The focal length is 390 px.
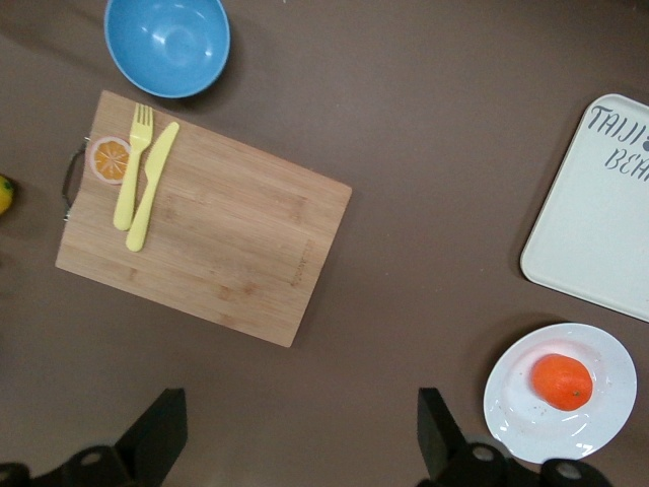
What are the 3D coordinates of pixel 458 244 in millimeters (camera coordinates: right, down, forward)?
(180, -5, 539)

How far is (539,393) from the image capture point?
55.4 cm

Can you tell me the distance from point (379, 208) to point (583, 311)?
0.340m

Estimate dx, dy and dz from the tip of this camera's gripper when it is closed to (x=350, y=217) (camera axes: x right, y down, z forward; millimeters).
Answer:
(40, -103, 362)

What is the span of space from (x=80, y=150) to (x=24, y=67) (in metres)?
0.113

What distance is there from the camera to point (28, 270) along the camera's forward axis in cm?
52.2

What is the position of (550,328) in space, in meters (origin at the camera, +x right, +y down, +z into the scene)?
(0.308, 0.111, 0.540)

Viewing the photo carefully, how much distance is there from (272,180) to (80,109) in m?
0.254

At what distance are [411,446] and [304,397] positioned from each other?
0.606ft

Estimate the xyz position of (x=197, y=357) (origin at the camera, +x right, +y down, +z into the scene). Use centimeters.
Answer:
(-18.5, 15.6, 55.5)

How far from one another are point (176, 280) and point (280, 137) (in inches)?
9.18

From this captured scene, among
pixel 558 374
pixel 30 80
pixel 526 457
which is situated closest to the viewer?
pixel 30 80

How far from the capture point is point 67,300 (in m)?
0.532

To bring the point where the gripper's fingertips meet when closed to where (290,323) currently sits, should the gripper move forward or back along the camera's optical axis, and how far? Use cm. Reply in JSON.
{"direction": "forward", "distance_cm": 37.4}

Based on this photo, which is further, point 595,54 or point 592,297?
point 592,297

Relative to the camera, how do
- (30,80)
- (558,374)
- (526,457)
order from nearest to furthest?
(30,80), (558,374), (526,457)

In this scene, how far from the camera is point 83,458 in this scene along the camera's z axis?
0.103 meters

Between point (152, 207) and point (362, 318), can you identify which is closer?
point (152, 207)

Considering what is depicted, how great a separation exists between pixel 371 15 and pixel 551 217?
35.5 centimetres

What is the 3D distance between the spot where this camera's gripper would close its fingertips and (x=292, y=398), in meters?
0.441

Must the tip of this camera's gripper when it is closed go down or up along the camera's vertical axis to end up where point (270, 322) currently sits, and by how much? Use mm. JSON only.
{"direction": "down", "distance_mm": 39}

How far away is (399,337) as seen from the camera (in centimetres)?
56.2

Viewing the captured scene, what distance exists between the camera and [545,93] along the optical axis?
505 millimetres

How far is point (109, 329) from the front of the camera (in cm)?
54.2

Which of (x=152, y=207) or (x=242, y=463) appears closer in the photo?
(x=152, y=207)

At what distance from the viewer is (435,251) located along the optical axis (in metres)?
0.540

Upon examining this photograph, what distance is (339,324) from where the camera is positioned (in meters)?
0.555
